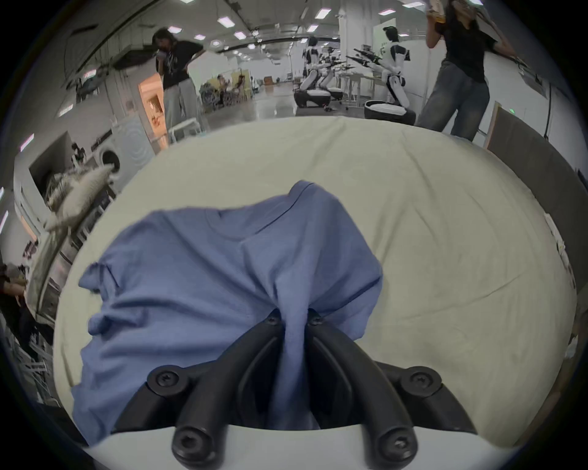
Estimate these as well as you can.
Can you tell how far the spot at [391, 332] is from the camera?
0.128 meters

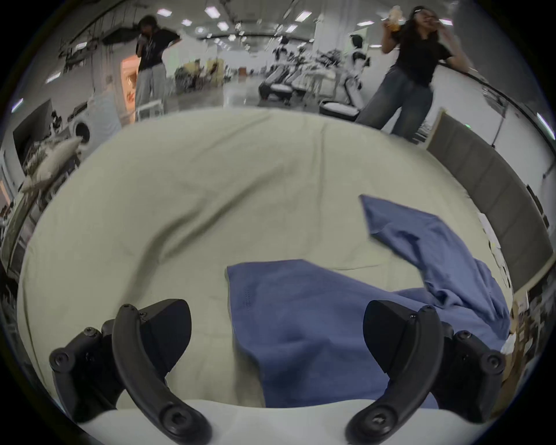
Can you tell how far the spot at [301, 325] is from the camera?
0.132 meters

